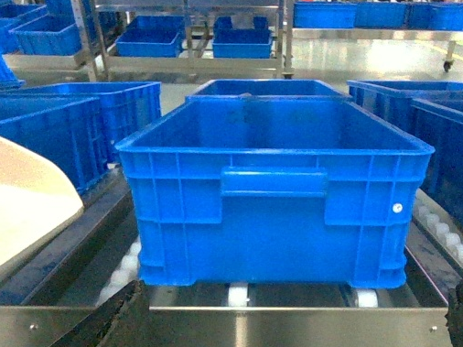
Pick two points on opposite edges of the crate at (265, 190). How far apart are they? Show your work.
Real span ≈ 29.4 cm
Endpoints: (131, 188), (415, 193)
Span in the image = √((415 − 131)² + (193 − 188)²) = 284 px
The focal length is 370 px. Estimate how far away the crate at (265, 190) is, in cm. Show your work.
Depth = focal length × real span ÷ span in the image = 370 × 29.4 ÷ 284 = 38.3 cm
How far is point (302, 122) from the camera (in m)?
0.764
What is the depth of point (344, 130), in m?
0.735
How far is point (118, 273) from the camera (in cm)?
46.1
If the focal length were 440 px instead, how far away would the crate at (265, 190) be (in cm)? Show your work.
Depth = focal length × real span ÷ span in the image = 440 × 29.4 ÷ 284 = 45.5 cm
